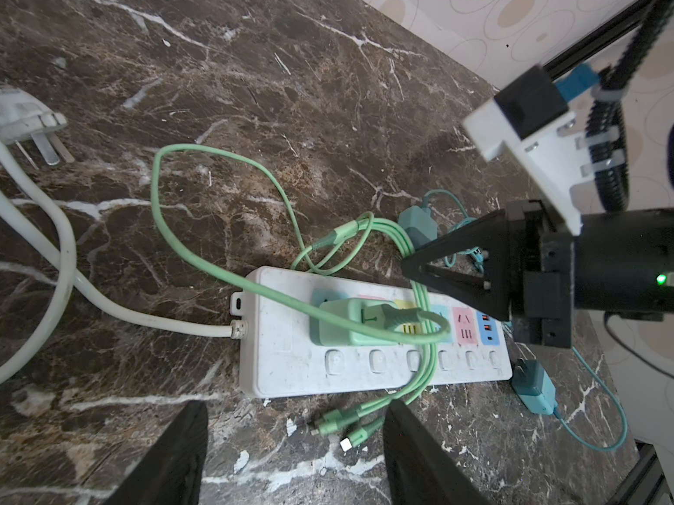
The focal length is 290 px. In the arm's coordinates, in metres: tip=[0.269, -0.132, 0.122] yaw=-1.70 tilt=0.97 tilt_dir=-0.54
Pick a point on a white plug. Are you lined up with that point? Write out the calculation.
White plug: at (25, 117)
Spot straight below the gripper: (206, 397)
Offset right in the picture ≈ -0.118 m
Offset up in the picture ≈ 0.130 m
Picture right, in the arm's axes = (cos(yaw), sin(yaw)) = (cos(-1.70), sin(-1.70)) = (-0.129, -0.992)
Picture up, in the arm's axes = (-sin(yaw), cos(yaw)) = (0.992, -0.129)
Move = offset right × picture right + offset up × picture up = -0.118 × (-0.129, -0.992) + 0.130 × (0.992, -0.129) = (0.144, 0.100) m
Target = tip + move = (0.269, -0.132) + (0.144, 0.100) = (0.413, -0.032) m
Distance to move = √(0.144² + 0.100²) = 0.175 m
Lined up (within 0.02 m)? 0.175 ≥ 0.02, so no
